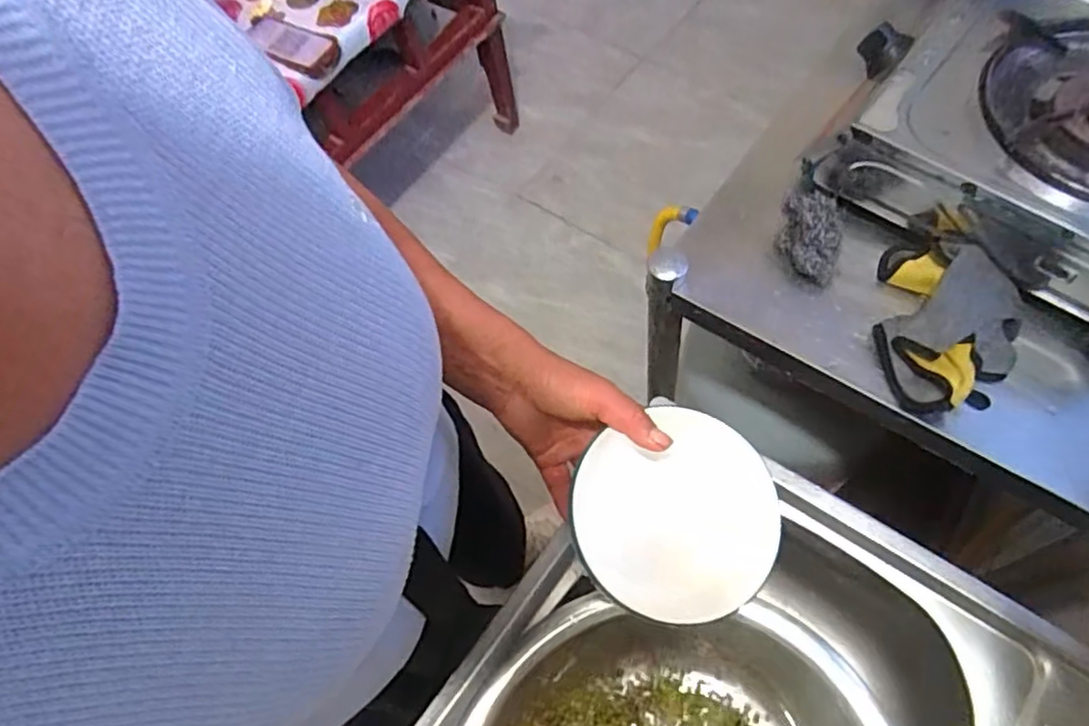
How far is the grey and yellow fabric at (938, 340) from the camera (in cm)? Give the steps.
Edge pixels: (956, 244), (956, 409)
Actual span ≈ 14.6 cm
Span in the image = 409 - 244 = 165 px
Focal length ≈ 680 px
Distance = focal length · actual span / span in the image = 680 · 14.6 / 165 = 60.2 cm
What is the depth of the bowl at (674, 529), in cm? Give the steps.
Edge pixels: (671, 404), (671, 626)
Actual span ≈ 15.0 cm
Span in the image = 626 - 404 = 222 px
Distance = focal length · actual span / span in the image = 680 · 15.0 / 222 = 45.9 cm
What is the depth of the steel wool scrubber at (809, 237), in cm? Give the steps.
Edge pixels: (810, 187), (810, 286)
Actual span ≈ 9.5 cm
Span in the image = 286 - 187 = 99 px
Distance = focal length · actual span / span in the image = 680 · 9.5 / 99 = 65.3 cm
